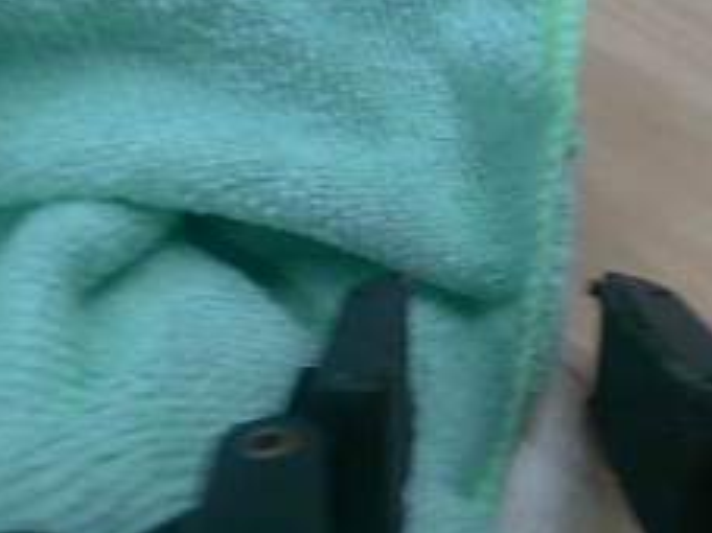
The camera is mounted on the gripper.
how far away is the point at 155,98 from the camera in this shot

It's roughly 10.7cm from the lens.

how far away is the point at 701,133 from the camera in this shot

It's roughly 13.4cm from the lens.

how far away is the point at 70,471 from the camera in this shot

It's roughly 8.6cm from the lens.

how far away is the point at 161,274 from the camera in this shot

It's roughly 10.7cm from the lens.

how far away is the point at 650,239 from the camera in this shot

It's roughly 12.2cm from the lens.

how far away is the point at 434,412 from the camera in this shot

It's roughly 9.1cm from the lens.

